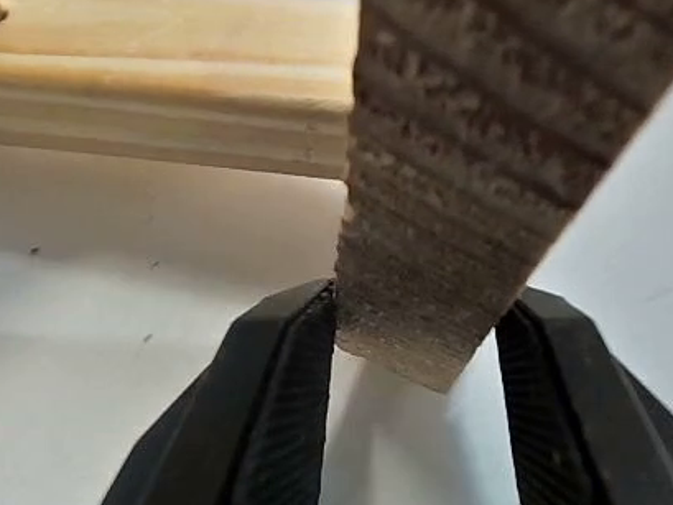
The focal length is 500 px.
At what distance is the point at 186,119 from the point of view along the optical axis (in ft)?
0.361

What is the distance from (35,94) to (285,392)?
0.305 ft

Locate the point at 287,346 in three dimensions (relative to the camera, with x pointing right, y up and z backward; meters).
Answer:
(-0.007, -0.013, -0.069)

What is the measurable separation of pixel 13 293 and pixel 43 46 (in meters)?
0.056

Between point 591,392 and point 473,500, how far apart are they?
0.051m

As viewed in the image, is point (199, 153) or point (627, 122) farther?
point (199, 153)

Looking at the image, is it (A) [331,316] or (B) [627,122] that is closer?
(B) [627,122]

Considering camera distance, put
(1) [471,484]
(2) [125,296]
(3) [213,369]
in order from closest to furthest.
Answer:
1. (3) [213,369]
2. (1) [471,484]
3. (2) [125,296]

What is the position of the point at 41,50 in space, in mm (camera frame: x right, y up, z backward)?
(-62, 43, -117)

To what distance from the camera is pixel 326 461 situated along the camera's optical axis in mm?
104

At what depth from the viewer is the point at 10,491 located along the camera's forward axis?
0.103 m

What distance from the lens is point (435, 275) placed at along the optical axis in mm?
70

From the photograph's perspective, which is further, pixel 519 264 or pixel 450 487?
pixel 450 487

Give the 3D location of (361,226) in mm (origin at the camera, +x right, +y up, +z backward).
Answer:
(3, 4, -68)

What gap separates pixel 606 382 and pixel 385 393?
58mm

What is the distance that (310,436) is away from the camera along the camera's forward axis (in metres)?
0.074

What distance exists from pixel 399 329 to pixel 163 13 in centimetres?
8.7

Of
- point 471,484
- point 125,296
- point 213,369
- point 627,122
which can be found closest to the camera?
point 627,122

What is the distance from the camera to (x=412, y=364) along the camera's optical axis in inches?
4.02

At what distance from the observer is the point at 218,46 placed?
11.0 centimetres

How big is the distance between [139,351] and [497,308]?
0.274 ft

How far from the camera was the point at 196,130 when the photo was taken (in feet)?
0.365

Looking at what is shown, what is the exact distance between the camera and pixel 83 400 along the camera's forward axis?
0.113m
